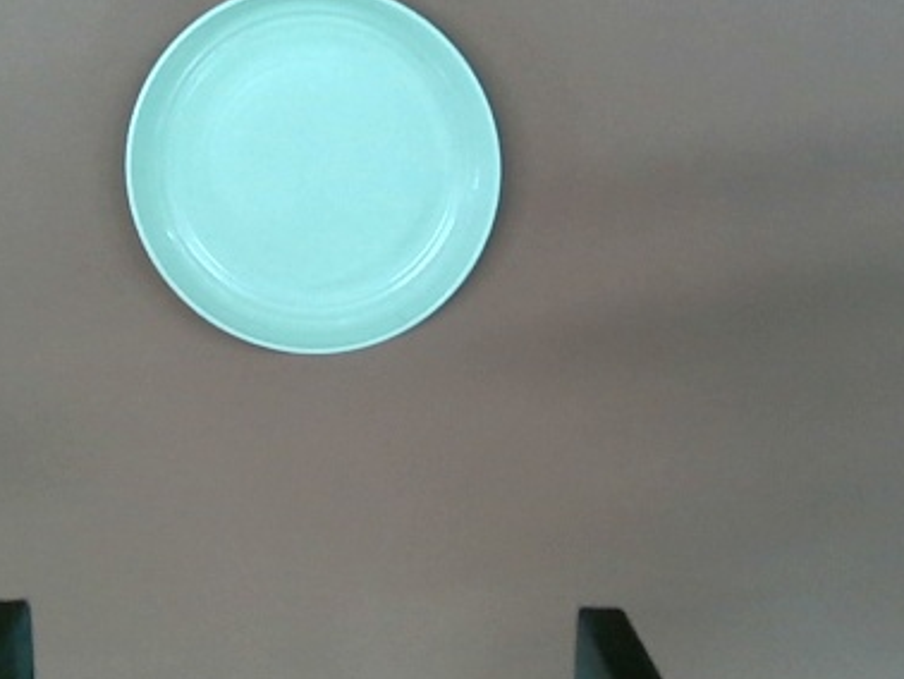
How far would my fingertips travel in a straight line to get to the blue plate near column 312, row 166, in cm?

Approx. 37.0 centimetres.

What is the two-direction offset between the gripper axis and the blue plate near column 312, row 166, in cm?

Left by 2.0 centimetres, up by 8.7 centimetres.

